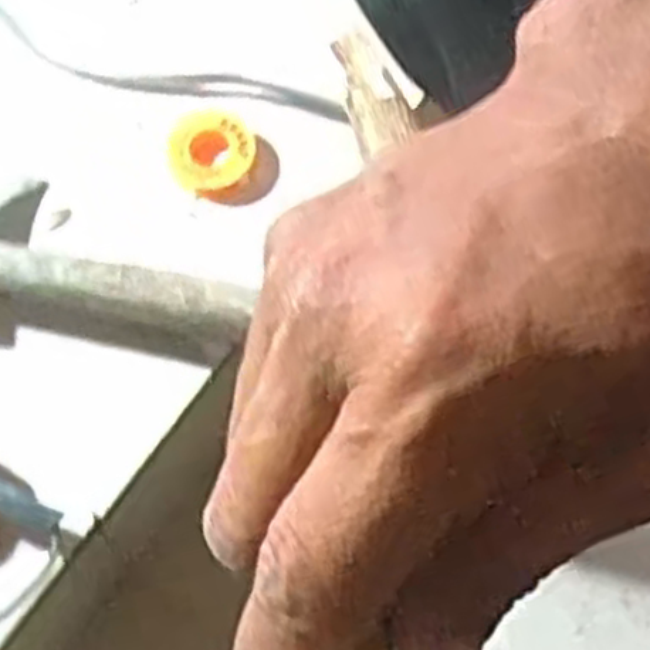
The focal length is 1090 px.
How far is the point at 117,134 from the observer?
0.652 metres

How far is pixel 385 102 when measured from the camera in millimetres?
301

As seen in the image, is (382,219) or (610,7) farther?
(610,7)

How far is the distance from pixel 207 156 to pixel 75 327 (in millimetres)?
133

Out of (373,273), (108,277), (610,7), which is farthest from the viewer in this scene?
(108,277)

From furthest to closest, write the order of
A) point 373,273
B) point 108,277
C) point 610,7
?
1. point 108,277
2. point 610,7
3. point 373,273

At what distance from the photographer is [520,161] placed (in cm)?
20.8

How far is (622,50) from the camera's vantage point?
0.228 meters

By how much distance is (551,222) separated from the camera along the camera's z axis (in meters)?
0.194

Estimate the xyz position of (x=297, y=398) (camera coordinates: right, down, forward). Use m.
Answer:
(-0.005, 0.013, 0.197)

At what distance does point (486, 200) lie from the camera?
19.8cm

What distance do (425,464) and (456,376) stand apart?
1.6 centimetres

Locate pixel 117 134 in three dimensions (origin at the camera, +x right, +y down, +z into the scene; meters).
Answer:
(-0.126, -0.116, 0.652)

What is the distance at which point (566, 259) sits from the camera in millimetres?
188

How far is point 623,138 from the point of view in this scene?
8.18 inches

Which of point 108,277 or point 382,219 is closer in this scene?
point 382,219

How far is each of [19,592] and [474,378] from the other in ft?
1.414

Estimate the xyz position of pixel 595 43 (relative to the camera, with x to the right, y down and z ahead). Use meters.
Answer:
(0.055, -0.058, 0.232)

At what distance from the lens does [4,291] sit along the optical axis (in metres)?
0.562

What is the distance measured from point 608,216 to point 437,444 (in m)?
0.051

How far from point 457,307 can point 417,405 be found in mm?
17
